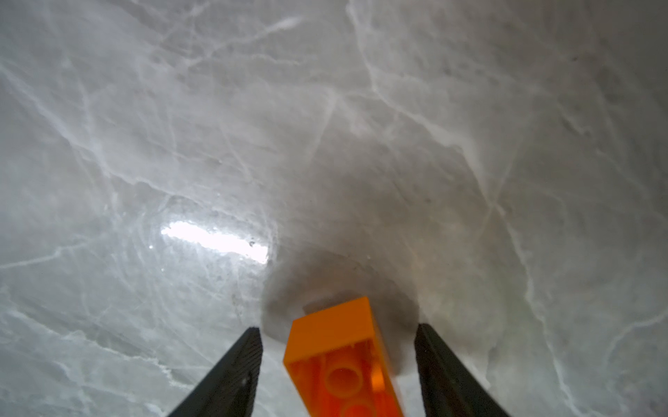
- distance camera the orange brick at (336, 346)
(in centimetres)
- 7.9 cm
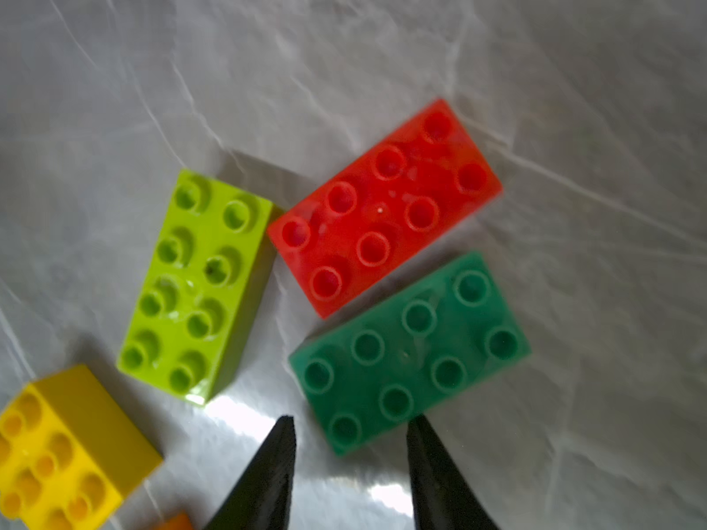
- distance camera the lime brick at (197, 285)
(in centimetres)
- 9.1 cm
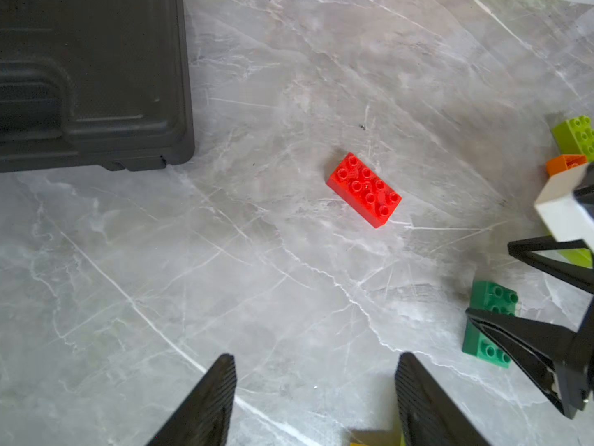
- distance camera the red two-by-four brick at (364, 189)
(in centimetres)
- 24.7 cm
